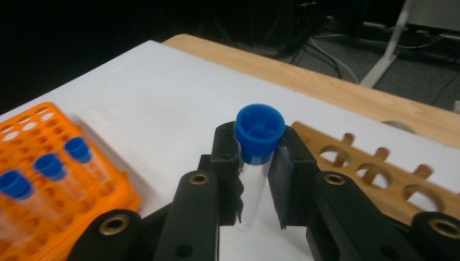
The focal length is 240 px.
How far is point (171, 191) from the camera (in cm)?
27.8
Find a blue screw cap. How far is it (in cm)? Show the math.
Position in the image: (75, 147)
Edges: (69, 140), (89, 160)
Span in pixels = √((89 − 69)² + (160 − 140)²) = 28 px
Actual span ≈ 2.2 cm
Depth = focal length × actual span ÷ span in pixels = 240 × 2.2 ÷ 28 = 18.9 cm
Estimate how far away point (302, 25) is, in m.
1.727
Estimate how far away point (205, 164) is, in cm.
8.8
